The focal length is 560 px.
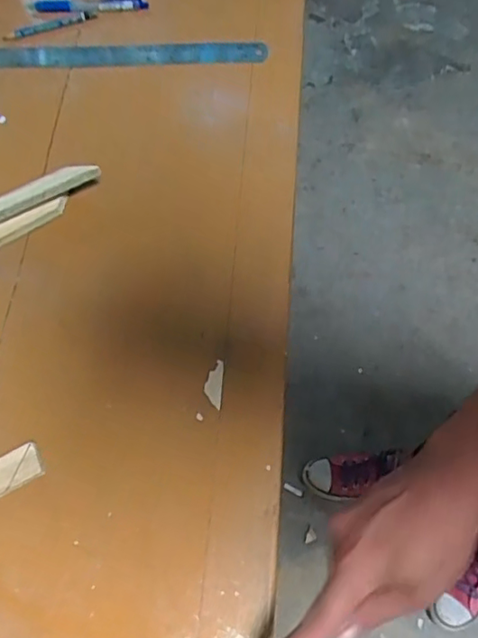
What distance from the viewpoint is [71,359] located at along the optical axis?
18.89 inches

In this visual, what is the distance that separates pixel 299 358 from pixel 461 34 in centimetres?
109.6

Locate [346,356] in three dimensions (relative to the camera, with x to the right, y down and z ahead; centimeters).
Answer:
(25.1, 8.9, 131.0)

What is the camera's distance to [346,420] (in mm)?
1240

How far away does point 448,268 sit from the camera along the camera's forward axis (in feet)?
4.502

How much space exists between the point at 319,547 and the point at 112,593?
32.44 inches

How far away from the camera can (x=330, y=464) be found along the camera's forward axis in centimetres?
116.6

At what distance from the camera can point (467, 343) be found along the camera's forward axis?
1320 millimetres

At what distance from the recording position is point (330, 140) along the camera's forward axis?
154.4 centimetres

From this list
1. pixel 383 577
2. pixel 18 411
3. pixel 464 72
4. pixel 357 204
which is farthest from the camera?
pixel 464 72

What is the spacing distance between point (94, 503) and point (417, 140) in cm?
138.9

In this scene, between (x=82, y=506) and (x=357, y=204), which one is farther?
(x=357, y=204)

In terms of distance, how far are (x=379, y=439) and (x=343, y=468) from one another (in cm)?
12.3

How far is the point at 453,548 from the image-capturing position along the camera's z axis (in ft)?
1.097

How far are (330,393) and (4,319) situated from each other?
0.892 meters

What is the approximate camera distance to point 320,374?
4.217ft

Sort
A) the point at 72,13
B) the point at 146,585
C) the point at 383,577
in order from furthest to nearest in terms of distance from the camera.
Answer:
the point at 72,13 > the point at 146,585 > the point at 383,577

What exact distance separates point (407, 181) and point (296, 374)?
592 mm

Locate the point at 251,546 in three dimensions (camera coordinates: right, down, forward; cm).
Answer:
(0.9, 17.0, 41.2)

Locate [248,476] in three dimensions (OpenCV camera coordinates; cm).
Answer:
(0.7, 12.3, 43.4)

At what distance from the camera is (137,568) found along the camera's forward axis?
1.338 ft

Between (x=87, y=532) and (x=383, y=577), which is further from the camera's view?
(x=87, y=532)
